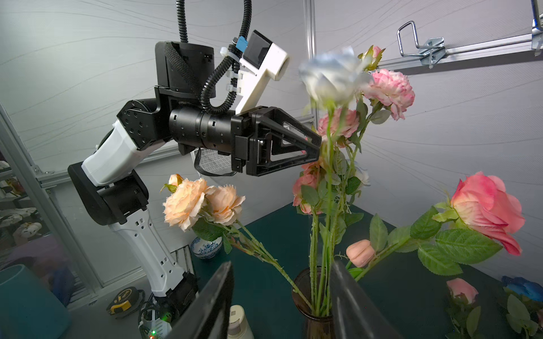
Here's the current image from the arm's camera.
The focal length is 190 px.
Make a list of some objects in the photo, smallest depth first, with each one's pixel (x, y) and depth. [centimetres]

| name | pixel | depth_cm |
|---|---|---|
| pink rose | [482, 202] | 21.6 |
| peach rose | [183, 207] | 24.7 |
| pink rose | [393, 89] | 25.3 |
| pink rose | [351, 123] | 28.7 |
| peach rose | [224, 208] | 29.5 |
| pink rose | [360, 253] | 30.1 |
| peach rose | [175, 180] | 30.3 |
| pink rose | [457, 287] | 49.1 |
| blue and white bowl | [202, 249] | 74.8 |

